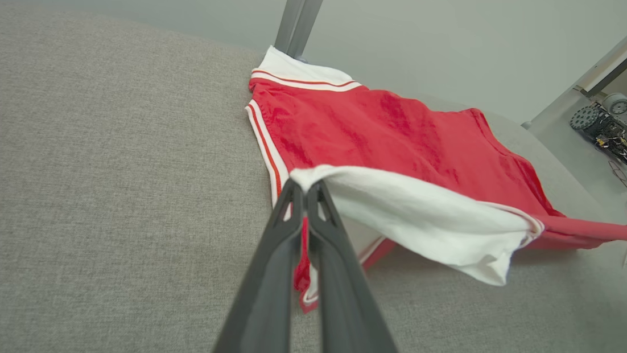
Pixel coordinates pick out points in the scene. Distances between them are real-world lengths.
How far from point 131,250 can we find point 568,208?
1.886 ft

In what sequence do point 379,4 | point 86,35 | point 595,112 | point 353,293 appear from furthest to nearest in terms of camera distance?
point 595,112
point 379,4
point 86,35
point 353,293

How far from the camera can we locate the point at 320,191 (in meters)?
0.097

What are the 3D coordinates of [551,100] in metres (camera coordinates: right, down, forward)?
(0.860, -0.276, 1.026)

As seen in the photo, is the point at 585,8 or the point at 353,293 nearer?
the point at 353,293

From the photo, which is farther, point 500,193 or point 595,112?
point 595,112

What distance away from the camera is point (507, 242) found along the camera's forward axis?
0.149 m

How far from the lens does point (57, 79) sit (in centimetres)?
22.0

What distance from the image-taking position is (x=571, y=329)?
28.9 cm

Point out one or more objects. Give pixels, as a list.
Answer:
- small wheeled machine [613, 127]

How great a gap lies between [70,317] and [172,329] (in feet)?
0.177

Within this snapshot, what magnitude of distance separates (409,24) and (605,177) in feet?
6.693

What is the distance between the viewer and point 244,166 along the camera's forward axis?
237 mm

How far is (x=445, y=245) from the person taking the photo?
0.137 meters

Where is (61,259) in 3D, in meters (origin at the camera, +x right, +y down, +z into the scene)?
(-0.147, 0.049, 0.149)

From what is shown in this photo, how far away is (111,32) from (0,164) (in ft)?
0.686

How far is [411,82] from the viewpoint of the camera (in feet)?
2.775

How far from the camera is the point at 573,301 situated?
31.2 centimetres
